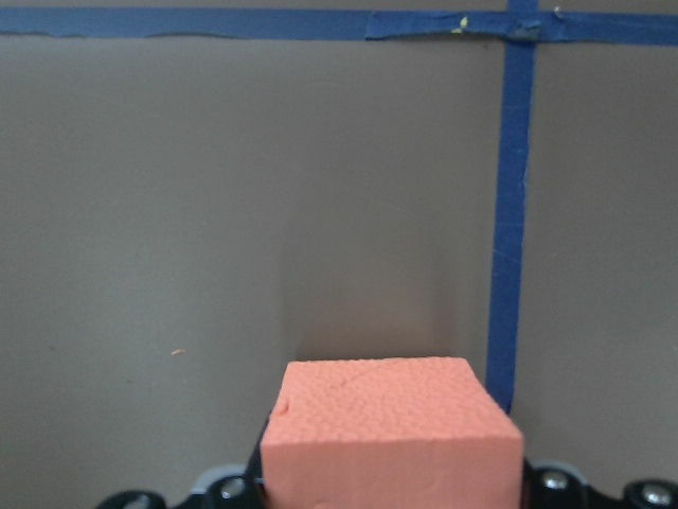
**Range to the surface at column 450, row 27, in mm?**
160 mm

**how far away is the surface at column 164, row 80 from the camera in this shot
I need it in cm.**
16.3 cm

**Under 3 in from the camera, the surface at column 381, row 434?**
no

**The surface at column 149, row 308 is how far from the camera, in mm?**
171 mm

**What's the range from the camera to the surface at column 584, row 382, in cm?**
17.0 cm

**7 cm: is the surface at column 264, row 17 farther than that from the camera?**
yes

